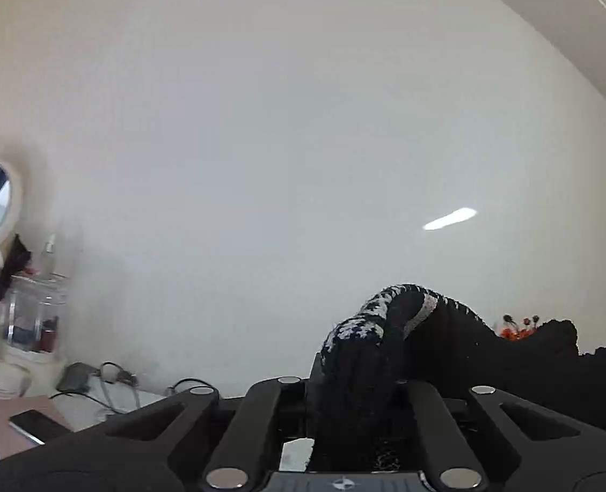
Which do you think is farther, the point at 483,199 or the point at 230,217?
the point at 483,199

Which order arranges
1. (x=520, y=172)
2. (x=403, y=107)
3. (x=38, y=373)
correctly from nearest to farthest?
1. (x=38, y=373)
2. (x=403, y=107)
3. (x=520, y=172)

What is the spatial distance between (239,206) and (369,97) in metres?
0.511

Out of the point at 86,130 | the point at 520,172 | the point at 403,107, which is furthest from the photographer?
the point at 520,172

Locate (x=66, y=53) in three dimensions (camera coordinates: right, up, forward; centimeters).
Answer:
(-65.6, 52.3, 86.0)

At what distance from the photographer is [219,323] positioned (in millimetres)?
1038

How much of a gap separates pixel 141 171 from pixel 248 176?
0.284 m

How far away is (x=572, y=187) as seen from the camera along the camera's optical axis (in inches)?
58.70

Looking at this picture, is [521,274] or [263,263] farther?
[521,274]

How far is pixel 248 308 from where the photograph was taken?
1060 millimetres

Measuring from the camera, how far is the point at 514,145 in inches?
52.99

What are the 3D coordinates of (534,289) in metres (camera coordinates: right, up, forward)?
(0.926, -0.171, 1.413)

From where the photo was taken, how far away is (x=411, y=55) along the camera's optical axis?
3.887ft

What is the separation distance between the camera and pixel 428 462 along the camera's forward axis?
0.061 metres

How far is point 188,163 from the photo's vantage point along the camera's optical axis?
3.259ft

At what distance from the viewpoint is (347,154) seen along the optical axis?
44.42 inches

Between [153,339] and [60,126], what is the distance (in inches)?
24.16

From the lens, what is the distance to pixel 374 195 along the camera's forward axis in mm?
1163

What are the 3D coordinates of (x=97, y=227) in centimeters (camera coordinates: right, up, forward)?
(-52.2, 5.1, 92.4)

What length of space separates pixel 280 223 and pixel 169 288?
0.342 meters

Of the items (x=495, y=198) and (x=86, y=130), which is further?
(x=495, y=198)

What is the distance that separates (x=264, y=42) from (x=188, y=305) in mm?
754

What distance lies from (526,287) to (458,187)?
0.520 m
